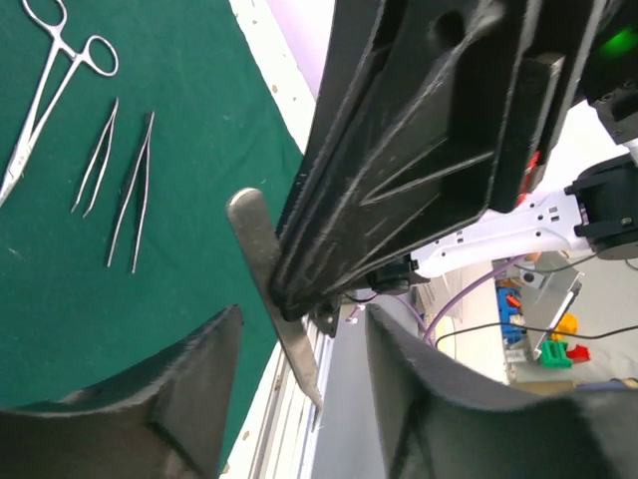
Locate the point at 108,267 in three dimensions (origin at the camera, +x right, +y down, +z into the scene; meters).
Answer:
(-0.154, 0.018, 0.273)

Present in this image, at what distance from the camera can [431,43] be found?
0.088 m

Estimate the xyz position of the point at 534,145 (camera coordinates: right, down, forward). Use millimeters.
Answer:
(63, -29, 116)

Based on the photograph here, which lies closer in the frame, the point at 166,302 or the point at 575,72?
the point at 575,72

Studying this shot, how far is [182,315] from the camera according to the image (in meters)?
0.328

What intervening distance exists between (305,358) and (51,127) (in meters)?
0.243

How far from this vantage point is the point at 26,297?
0.735 feet

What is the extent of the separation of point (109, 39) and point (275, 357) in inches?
13.59

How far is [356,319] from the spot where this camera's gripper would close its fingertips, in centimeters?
54.4

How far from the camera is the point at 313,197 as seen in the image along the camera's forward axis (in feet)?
0.329

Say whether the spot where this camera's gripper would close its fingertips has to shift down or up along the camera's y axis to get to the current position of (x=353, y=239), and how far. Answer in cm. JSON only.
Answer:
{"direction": "up", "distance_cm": 2.5}

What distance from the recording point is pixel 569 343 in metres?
2.687

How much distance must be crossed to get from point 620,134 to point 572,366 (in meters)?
3.025

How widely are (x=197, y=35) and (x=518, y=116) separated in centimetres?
39.1

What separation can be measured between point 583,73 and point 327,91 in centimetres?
15.8

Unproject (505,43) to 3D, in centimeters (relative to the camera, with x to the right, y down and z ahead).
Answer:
(4.5, -5.0, 9.7)

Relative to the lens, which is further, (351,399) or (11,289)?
(351,399)

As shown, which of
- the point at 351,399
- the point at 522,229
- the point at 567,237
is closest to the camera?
the point at 567,237

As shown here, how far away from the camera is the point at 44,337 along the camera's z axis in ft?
0.751

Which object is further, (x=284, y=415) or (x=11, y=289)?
(x=284, y=415)

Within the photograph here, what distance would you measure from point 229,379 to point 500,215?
0.404 m

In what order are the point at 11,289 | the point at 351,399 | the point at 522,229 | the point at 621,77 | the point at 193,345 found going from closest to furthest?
1. the point at 193,345
2. the point at 621,77
3. the point at 11,289
4. the point at 522,229
5. the point at 351,399

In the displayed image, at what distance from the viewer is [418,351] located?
0.314ft

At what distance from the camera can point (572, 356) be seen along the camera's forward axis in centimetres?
264.9

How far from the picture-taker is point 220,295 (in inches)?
14.71

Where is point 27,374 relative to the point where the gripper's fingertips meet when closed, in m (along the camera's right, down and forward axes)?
(-0.162, 0.051, 0.070)

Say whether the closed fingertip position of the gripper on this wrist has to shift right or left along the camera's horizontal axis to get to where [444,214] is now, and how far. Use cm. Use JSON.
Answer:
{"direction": "right", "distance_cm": 4.8}
